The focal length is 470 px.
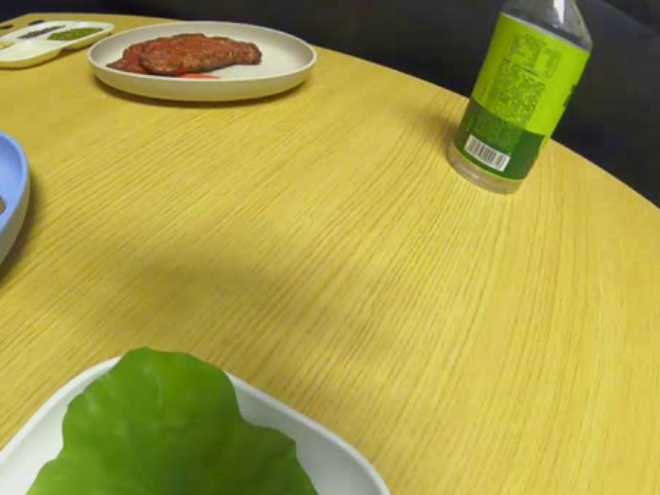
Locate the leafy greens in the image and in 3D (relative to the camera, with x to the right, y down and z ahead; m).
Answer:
[162,458], at (-0.052, 0.077, 0.130)

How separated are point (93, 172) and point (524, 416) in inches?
11.40

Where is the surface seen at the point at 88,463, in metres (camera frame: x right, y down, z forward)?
(-0.076, 0.079, 0.122)

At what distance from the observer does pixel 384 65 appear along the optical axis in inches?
22.41

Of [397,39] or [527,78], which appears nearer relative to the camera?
[527,78]

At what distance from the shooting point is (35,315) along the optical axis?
0.609ft

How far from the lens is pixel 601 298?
0.278 meters

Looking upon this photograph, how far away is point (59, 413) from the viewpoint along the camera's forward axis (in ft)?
0.463

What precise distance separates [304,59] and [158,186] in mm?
237

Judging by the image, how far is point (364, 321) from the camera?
219 mm

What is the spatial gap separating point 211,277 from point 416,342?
4.07 inches

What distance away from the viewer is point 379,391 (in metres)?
0.190

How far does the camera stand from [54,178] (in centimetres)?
26.5

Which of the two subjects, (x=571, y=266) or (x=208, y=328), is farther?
(x=571, y=266)

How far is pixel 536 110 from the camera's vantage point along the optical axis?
28.6 centimetres

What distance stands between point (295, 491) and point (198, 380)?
5.6 cm

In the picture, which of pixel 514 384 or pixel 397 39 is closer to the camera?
pixel 514 384

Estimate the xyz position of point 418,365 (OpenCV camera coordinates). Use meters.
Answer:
(0.041, 0.058, 0.205)
